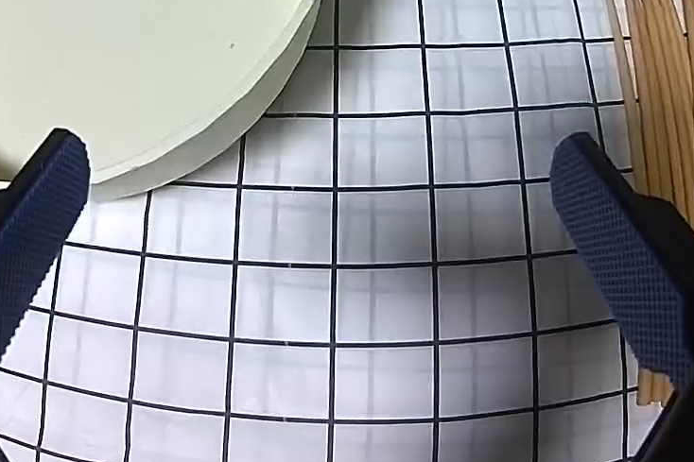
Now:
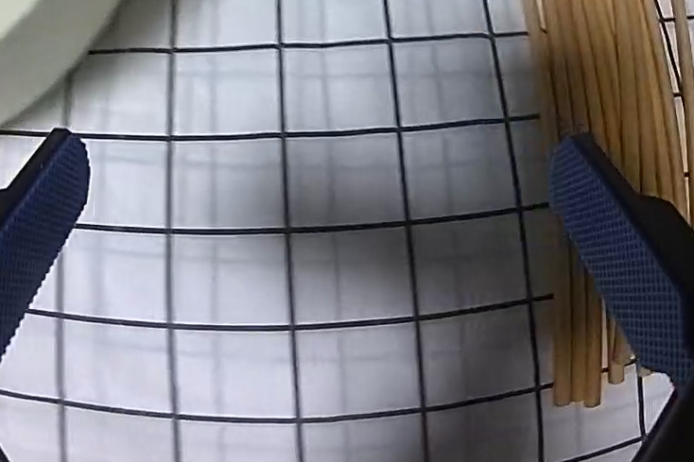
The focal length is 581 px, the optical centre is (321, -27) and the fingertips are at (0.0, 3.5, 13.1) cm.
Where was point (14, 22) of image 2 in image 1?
[241, 92]
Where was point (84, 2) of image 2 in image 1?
[278, 73]
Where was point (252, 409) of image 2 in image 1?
[388, 412]
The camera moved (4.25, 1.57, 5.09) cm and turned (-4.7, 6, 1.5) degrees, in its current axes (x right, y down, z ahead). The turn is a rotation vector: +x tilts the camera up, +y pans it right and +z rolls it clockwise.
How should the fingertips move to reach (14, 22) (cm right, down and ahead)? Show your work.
In image 1: (241, 92)
Lens distortion: too large to triangulate
Depth ≈ 16.2 cm
Right of the camera ≈ -9.5 cm
Down from the camera ≈ 1.5 cm
From the fingertips = (right, down, depth) - fingertips = (-9.5, 1.5, 16.2) - (0.0, 3.5, 13.1) = (-9.5, -2.0, 3.1) cm
Between the fingers? no
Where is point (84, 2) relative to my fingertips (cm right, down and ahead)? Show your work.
In image 1: (278, 73)
Lens distortion: too large to triangulate
Depth ≈ 20.0 cm
Right of the camera ≈ -8.7 cm
Down from the camera ≈ 1.0 cm
From the fingertips = (right, down, depth) - fingertips = (-8.7, 1.0, 20.0) - (0.0, 3.5, 13.1) = (-8.7, -2.5, 6.9) cm
Between the fingers? no
